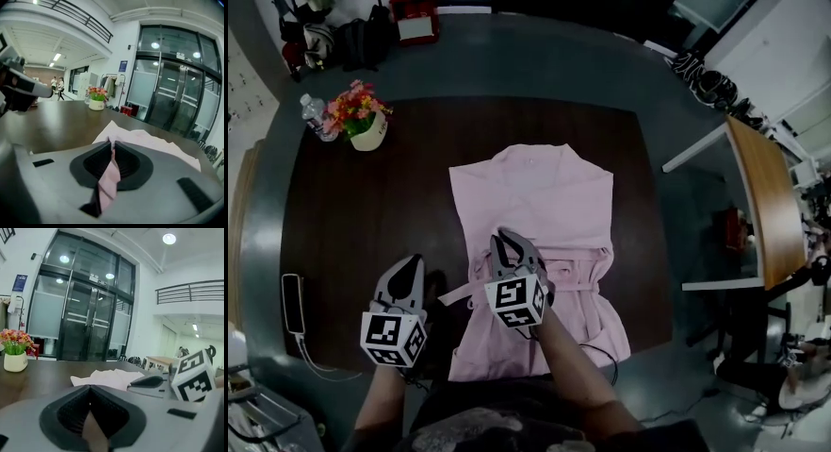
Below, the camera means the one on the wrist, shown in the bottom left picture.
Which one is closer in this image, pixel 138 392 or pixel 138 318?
pixel 138 392

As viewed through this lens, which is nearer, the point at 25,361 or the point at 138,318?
the point at 25,361

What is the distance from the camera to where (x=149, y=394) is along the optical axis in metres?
0.168

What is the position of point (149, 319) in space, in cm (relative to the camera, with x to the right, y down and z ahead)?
(164.8, -87.6, 386.3)

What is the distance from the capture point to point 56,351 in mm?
2105

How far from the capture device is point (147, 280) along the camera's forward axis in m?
3.595

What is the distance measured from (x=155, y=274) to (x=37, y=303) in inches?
215.81

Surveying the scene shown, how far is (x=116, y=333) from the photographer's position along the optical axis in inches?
130.64

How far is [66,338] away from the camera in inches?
87.72

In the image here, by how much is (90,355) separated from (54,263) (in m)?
3.167

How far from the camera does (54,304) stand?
193.8cm

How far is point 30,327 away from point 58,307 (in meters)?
0.952

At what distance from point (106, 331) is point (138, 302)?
69.54 inches

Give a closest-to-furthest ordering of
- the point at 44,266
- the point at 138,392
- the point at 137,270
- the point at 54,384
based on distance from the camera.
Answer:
the point at 138,392, the point at 54,384, the point at 44,266, the point at 137,270

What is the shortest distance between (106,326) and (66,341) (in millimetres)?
1410

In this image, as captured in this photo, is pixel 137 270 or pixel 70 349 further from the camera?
pixel 137 270

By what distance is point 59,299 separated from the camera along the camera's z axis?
6.533ft

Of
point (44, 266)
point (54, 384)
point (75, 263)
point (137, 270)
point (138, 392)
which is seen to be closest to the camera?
point (138, 392)

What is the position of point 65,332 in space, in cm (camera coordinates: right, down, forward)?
(-128.8, -21.8, 218.7)

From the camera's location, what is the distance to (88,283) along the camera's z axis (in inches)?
93.78

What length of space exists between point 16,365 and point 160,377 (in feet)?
1.691

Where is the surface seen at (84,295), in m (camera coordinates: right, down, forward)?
(-0.759, -1.356, 2.373)

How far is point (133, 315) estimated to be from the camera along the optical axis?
3505mm
